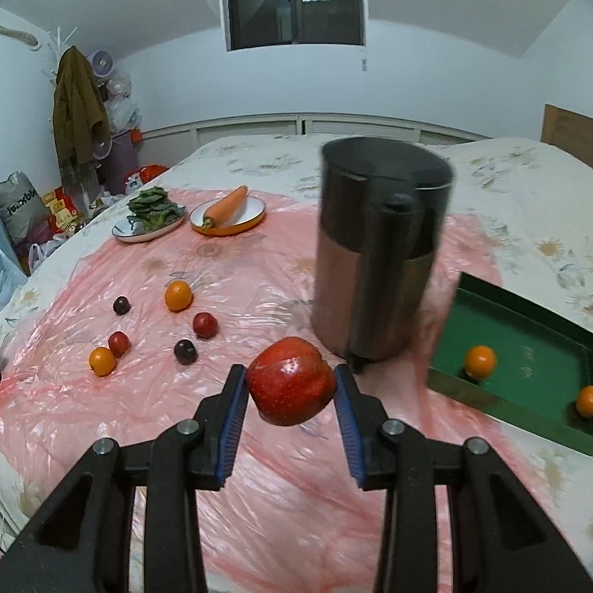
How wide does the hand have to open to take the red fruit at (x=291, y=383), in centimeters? 2.9 centimeters
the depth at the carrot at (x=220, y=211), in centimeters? 56.9 centimeters
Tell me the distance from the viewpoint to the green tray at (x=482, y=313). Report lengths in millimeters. 375 millimeters
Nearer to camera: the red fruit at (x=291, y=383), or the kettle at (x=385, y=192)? the red fruit
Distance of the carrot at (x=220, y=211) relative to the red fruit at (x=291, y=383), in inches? 21.0 inches
